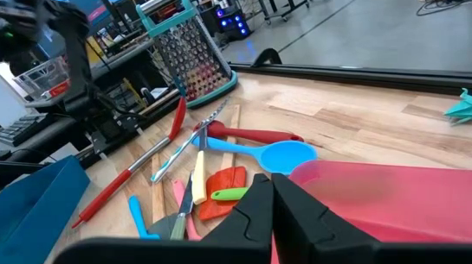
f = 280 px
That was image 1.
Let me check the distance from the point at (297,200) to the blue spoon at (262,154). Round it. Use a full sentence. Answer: Measured point to point, the point at (297,200) and the blue spoon at (262,154) are 30 cm apart.
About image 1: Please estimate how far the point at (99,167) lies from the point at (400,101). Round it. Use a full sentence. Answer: distance from the point at (99,167) to the point at (400,101) is roughly 64 cm
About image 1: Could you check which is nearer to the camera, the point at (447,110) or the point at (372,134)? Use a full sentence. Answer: Comparing the point at (447,110) and the point at (372,134), the smaller distance from the camera belongs to the point at (447,110).
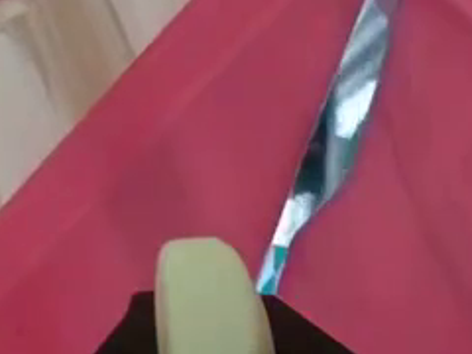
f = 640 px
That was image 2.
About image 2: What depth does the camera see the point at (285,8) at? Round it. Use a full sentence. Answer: The camera sees the point at (285,8) at a depth of 24 cm.
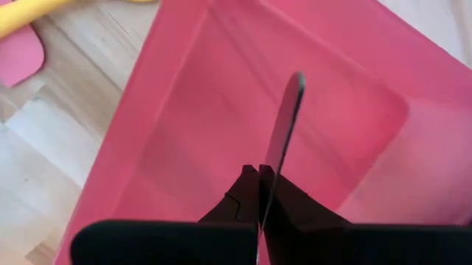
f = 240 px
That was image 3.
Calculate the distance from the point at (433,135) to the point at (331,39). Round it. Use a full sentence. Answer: Measured point to point, the point at (433,135) and the point at (331,39) are 11 cm apart.
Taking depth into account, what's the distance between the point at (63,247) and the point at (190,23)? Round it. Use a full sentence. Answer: The actual distance between the point at (63,247) and the point at (190,23) is close to 21 cm.
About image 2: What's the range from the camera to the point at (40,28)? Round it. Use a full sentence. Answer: The point at (40,28) lies at roughly 25 cm from the camera.
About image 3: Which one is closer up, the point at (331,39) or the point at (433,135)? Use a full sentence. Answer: Depth-wise, of the point at (331,39) and the point at (433,135), the nearer is the point at (331,39).
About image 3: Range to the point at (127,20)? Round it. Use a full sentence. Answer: The distance between the lens and the point at (127,20) is 15 cm.
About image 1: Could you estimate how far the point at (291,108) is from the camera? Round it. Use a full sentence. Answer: From the lens, the point at (291,108) is about 49 cm away.
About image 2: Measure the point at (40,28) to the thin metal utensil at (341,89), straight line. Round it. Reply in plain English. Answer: Straight-line distance, the point at (40,28) to the thin metal utensil at (341,89): 12 cm.
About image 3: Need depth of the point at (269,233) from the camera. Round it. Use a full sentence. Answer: The camera sees the point at (269,233) at a depth of 8 cm.
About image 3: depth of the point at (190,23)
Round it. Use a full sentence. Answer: The point at (190,23) has a depth from the camera of 15 cm.
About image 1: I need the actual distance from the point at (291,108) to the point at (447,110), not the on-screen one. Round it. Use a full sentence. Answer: The distance of the point at (291,108) from the point at (447,110) is about 24 cm.
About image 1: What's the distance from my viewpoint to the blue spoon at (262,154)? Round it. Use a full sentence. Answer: The photo places the blue spoon at (262,154) at a depth of 38 cm.
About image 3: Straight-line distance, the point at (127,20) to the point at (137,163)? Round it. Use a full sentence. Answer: The distance from the point at (127,20) to the point at (137,163) is 10 cm.
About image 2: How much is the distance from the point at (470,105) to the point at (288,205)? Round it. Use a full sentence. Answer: The point at (470,105) and the point at (288,205) sit about 7 cm from each other.
